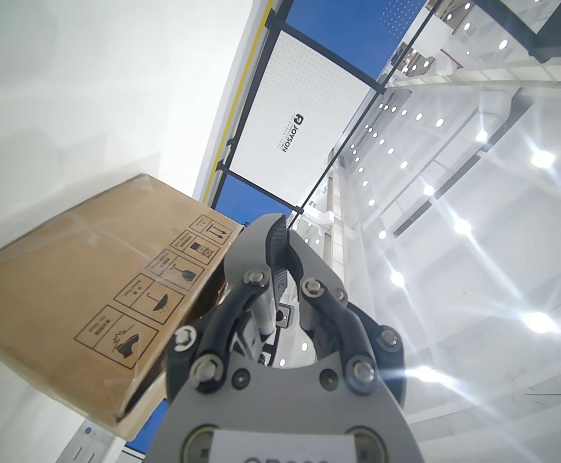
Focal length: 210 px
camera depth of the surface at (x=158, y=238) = 23.1 cm
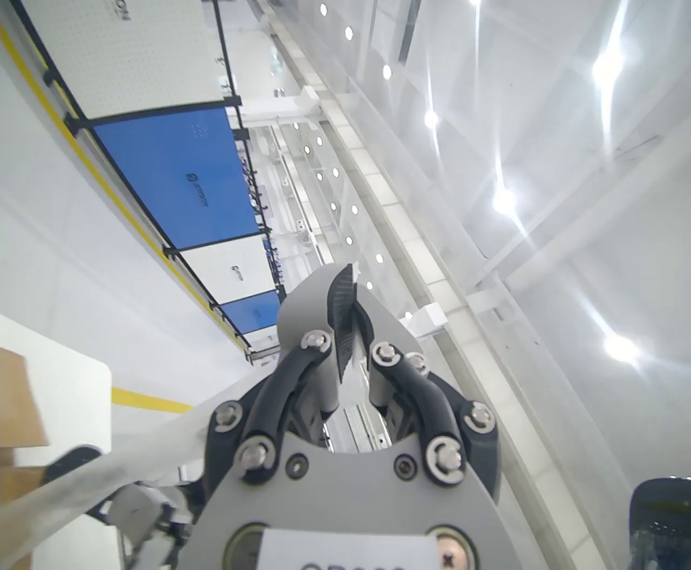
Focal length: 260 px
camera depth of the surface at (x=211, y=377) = 329.7 cm
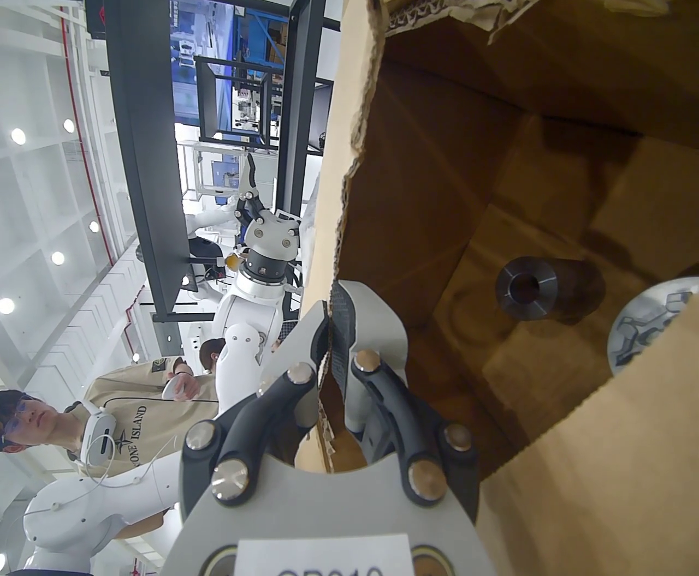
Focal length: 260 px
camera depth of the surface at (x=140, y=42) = 46.5 cm
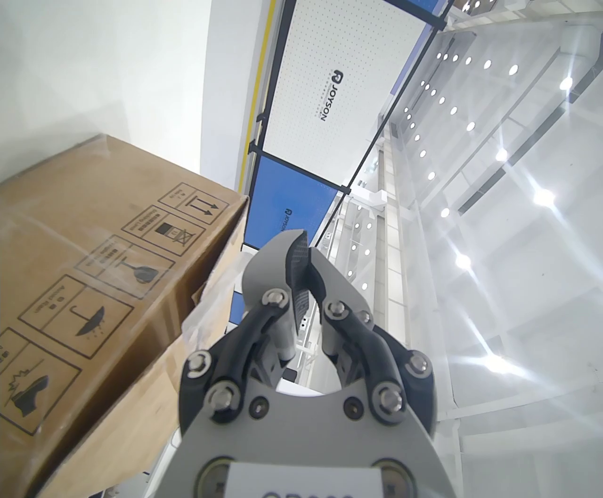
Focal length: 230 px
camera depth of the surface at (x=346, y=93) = 185.9 cm
